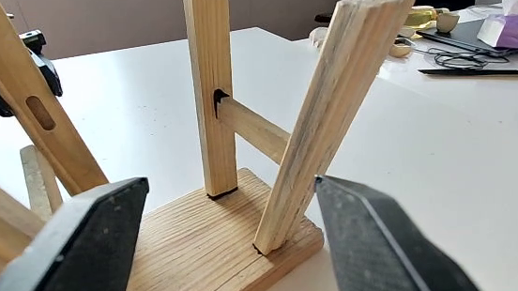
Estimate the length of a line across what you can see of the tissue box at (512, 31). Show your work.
True size ~ 7.2 cm
Edge pixels: (512, 47), (513, 15)
Size in pixels = sqrt((513 - 512)**2 + (47 - 15)**2) = 32 px
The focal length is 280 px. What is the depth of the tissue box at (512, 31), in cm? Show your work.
Distance from the camera = focal length * true size / size in pixels = 280 * 7.2 / 32 = 63.0 cm
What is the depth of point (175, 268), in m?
0.248
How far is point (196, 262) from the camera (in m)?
0.251
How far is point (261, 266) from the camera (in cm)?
24.4
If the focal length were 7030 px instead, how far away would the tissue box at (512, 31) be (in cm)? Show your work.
Distance from the camera = focal length * true size / size in pixels = 7030 * 7.2 / 32 = 1581.8 cm
